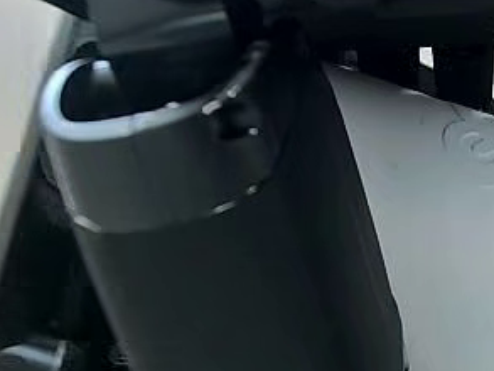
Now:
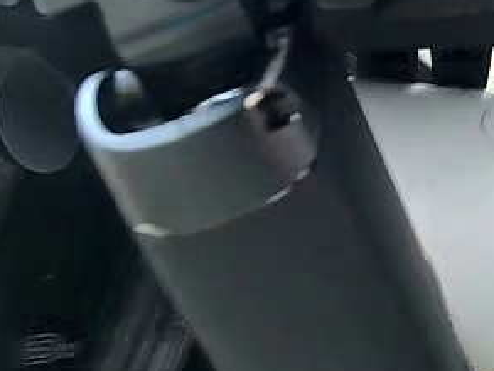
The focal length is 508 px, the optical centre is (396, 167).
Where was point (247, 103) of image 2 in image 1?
moved
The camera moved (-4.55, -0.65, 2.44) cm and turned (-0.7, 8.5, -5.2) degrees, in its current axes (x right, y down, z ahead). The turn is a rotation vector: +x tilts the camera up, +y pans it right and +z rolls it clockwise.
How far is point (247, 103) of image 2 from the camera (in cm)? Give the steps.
Same point in image 1: it moved, so can't triangulate
Estimated depth ≈ 5.3 cm
